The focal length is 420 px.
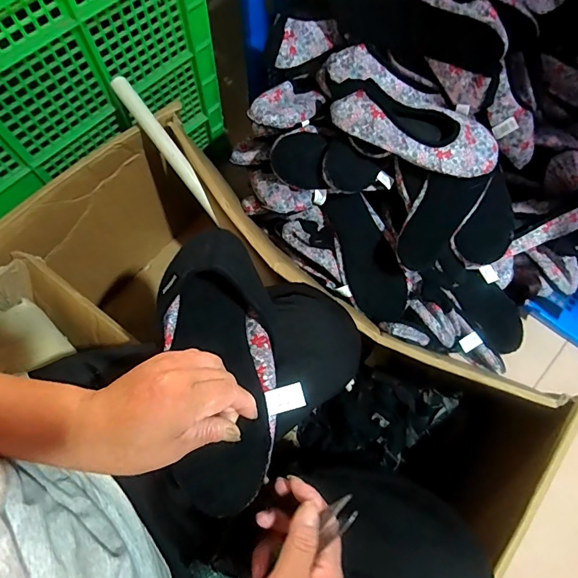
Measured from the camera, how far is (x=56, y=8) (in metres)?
0.49

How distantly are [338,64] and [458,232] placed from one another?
1.057ft

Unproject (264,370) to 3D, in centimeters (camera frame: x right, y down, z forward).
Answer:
(-2.3, 7.4, 38.5)

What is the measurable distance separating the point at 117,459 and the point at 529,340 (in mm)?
820

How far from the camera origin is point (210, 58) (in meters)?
0.73

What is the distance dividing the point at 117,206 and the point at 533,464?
717 mm

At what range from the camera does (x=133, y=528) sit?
0.35 meters

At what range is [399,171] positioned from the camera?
2.282 ft

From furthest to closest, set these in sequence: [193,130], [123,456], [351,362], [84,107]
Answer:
[193,130]
[84,107]
[351,362]
[123,456]

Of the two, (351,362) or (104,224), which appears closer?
(351,362)

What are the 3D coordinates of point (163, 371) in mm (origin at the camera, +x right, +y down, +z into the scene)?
(-92, 61, 310)

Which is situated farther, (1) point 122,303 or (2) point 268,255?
(1) point 122,303

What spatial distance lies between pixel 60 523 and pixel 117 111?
1.885 feet

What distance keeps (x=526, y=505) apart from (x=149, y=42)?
0.79 meters

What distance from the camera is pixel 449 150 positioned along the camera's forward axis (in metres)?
0.63

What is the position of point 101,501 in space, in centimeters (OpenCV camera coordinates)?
(-15.7, 17.8, 35.2)

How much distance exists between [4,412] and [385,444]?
0.57 metres

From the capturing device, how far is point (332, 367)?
18.27 inches

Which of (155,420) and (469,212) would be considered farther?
(469,212)

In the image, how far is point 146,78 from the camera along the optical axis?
2.155 feet

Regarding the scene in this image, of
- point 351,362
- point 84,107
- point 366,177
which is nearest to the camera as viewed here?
point 351,362

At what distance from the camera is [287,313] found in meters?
0.44

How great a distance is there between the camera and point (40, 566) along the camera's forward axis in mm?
279
